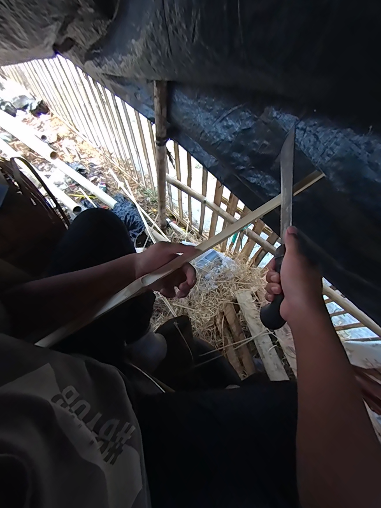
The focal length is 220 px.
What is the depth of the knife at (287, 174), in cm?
37.9
